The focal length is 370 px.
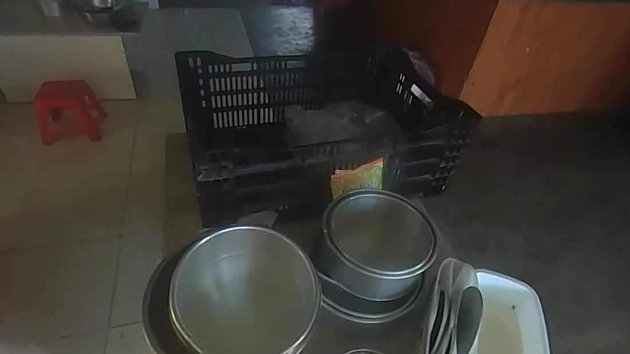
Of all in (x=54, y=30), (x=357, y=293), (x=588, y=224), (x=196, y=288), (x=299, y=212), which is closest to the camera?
(x=196, y=288)

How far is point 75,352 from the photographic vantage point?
1197 millimetres

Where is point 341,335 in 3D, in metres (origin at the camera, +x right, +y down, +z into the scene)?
(0.046, 0.273, 0.635)

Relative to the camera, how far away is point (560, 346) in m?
1.31

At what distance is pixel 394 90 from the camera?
1081mm

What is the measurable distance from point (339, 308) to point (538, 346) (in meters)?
0.38

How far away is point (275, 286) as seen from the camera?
54.6cm

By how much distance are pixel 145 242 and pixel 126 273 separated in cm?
14.5

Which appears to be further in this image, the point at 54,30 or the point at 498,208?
the point at 498,208

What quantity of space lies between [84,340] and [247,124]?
35.94 inches

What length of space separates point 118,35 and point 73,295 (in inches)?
50.08

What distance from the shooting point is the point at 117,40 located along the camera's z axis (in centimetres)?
189.7

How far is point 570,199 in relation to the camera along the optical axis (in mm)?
2189

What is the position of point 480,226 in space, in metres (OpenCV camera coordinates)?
(0.916, 0.275, 2.050)

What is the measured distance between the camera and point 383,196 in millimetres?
659

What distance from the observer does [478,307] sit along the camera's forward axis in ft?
1.85

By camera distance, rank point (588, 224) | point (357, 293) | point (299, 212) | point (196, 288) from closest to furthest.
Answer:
point (196, 288) < point (357, 293) < point (299, 212) < point (588, 224)

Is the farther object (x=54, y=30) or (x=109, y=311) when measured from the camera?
(x=54, y=30)

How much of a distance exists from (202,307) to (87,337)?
0.96 metres

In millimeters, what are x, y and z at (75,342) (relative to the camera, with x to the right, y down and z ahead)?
(-785, 545, 1214)

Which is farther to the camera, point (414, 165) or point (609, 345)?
point (609, 345)

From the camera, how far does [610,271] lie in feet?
5.72

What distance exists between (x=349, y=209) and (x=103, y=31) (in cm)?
179.6
